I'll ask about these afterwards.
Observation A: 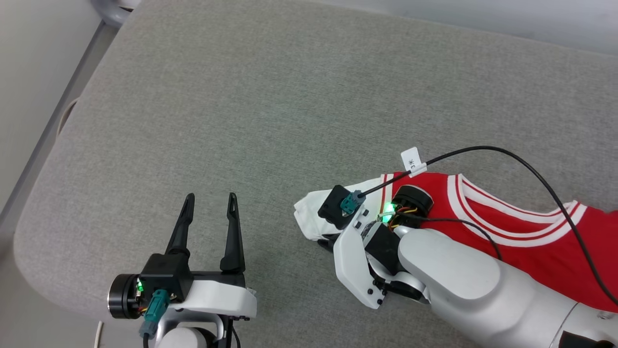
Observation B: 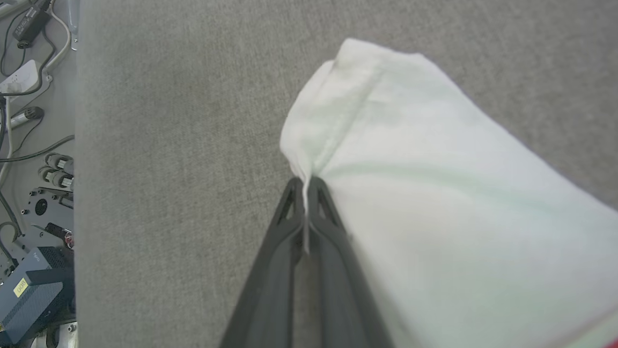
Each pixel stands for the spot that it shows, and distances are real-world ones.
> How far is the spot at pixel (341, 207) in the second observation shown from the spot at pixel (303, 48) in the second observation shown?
70 mm or so.
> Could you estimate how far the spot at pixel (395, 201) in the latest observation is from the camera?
Depth: 95 mm.
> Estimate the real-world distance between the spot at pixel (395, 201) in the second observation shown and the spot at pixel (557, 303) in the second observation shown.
Best guess: 58 mm.
